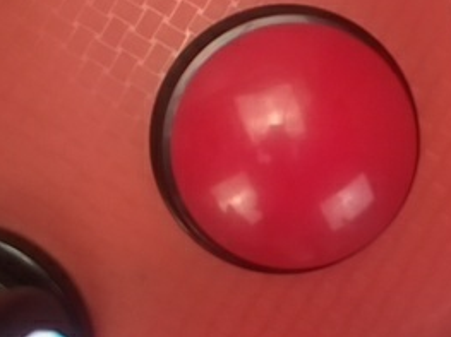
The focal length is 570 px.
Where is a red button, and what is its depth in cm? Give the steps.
Position in the image: (290, 122)
Edges: (199, 53), (380, 234)
Span in pixels = sqrt((380 - 199)^2 + (234 - 53)^2) = 256 px
Actual span ≈ 7.4 cm
Depth = focal length * actual span / span in pixels = 570 * 7.4 / 256 = 16.5 cm
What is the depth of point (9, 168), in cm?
18.4
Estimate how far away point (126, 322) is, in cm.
19.1
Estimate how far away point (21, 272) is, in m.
0.17
